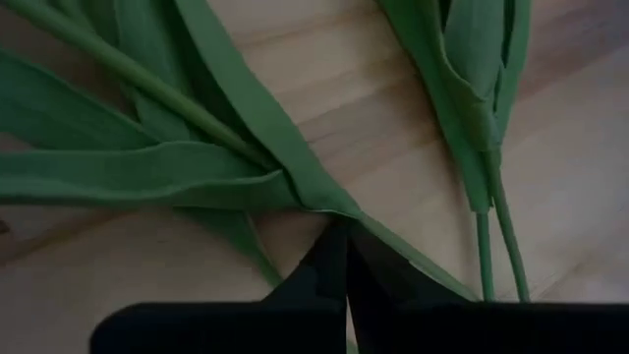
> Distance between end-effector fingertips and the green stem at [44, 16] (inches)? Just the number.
3.8
